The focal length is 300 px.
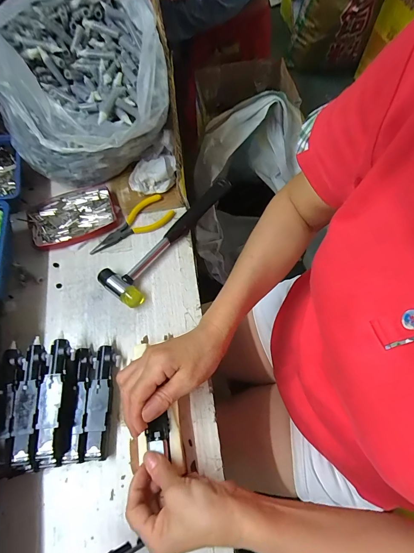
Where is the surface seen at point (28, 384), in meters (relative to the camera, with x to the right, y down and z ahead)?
(-0.188, 0.116, 0.304)

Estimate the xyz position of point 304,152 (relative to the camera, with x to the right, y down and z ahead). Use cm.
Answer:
(9.5, -11.9, 30.2)

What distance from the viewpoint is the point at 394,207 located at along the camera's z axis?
209mm

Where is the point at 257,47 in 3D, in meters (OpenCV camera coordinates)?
(0.199, -0.887, 1.251)

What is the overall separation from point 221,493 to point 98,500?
0.472 ft

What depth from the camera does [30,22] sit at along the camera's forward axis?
412 mm

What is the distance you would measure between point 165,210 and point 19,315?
243 millimetres

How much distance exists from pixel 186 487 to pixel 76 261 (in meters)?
0.315

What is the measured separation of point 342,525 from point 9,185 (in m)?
0.560

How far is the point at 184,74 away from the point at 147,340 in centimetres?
119.2

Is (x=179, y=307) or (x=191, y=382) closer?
(x=191, y=382)

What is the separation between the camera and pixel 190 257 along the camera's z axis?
0.414 meters

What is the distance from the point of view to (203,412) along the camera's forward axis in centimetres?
31.8

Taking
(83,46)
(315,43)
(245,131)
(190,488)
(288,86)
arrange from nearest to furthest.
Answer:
(190,488), (83,46), (245,131), (288,86), (315,43)

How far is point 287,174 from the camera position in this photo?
702mm

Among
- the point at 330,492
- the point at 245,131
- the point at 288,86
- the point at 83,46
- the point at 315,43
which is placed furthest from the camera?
the point at 315,43

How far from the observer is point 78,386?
319mm

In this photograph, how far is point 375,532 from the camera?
0.219 metres

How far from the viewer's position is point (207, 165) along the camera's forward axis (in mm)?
626

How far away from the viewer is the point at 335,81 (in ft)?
5.367

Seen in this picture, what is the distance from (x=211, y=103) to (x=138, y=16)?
75.6 centimetres

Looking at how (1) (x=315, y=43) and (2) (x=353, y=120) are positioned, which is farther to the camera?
(1) (x=315, y=43)

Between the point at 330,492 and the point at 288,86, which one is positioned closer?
the point at 330,492
